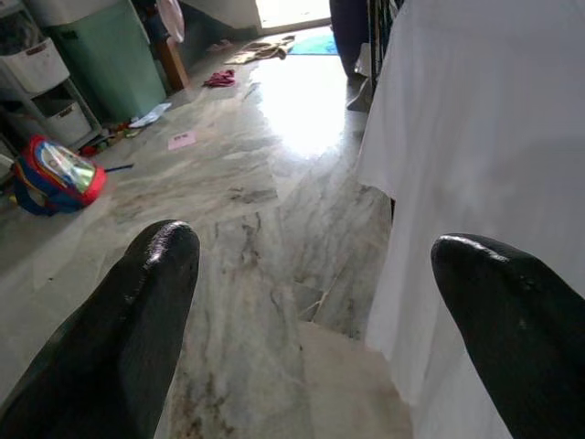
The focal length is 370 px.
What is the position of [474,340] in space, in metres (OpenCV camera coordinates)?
(0.041, 0.028, 0.085)

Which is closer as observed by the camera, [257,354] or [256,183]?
[257,354]

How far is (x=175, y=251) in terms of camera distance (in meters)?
0.083

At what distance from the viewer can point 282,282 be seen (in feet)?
3.335

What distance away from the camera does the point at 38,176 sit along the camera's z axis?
1.353 meters

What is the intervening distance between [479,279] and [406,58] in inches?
15.68

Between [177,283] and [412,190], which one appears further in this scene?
[412,190]

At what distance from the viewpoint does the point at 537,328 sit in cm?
6.4

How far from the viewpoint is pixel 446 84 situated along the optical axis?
37.4cm

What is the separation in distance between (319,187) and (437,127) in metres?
0.886

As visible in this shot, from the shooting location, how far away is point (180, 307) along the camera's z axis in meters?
0.086

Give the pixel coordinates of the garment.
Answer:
[476,165]

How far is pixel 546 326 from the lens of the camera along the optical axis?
6.2 centimetres

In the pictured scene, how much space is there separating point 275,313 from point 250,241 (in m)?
0.275

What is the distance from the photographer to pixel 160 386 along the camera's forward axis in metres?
0.075

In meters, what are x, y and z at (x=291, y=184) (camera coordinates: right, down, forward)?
(-0.013, -0.122, 1.324)

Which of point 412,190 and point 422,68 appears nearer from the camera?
point 422,68

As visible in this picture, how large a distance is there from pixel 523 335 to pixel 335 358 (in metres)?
0.831
